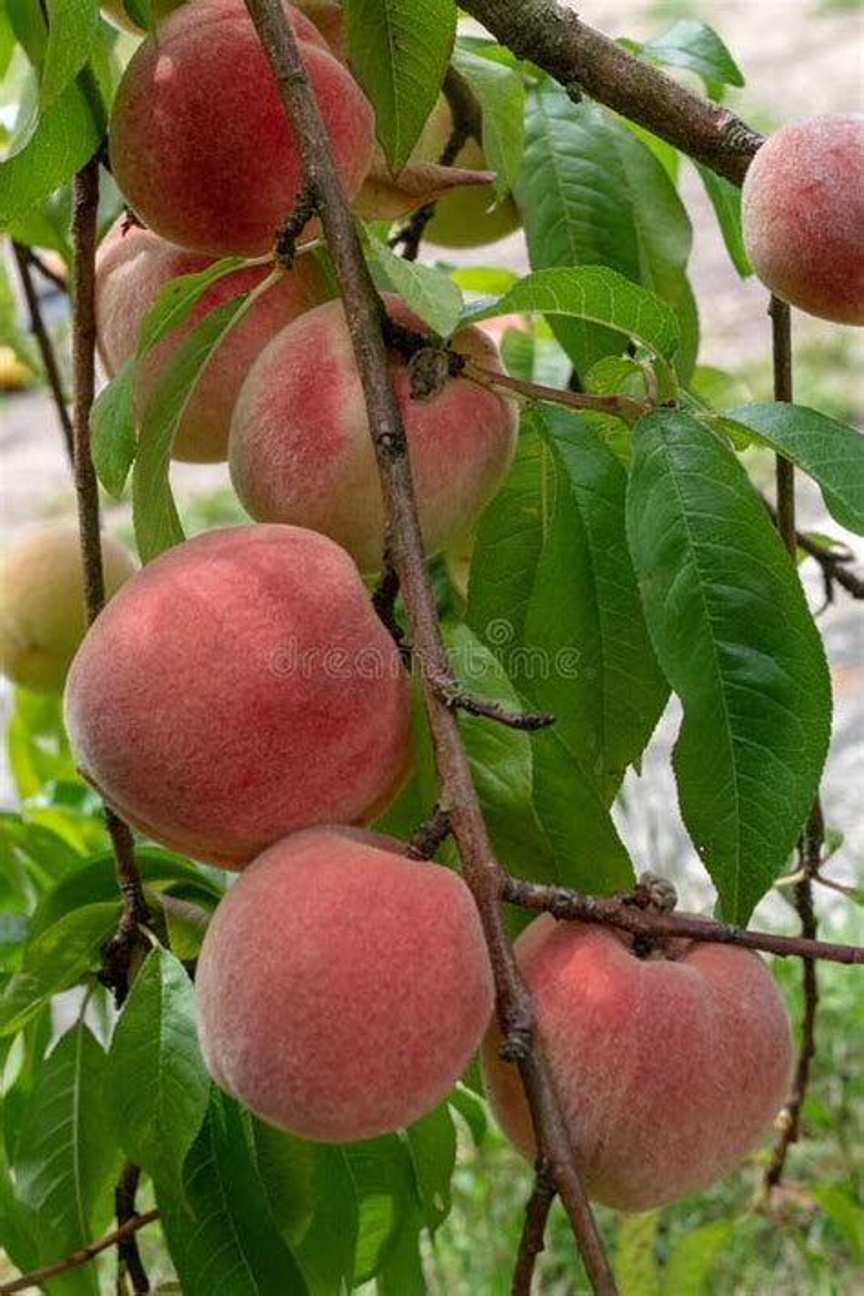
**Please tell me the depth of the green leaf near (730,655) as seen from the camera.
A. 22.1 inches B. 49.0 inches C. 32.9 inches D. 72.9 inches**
A

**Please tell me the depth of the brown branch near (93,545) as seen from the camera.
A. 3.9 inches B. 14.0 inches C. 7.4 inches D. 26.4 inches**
D

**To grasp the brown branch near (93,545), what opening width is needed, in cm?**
0.4 centimetres

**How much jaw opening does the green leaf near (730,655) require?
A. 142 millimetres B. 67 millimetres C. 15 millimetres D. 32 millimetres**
D

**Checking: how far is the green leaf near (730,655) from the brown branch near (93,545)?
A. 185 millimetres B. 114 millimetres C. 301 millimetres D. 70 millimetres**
A

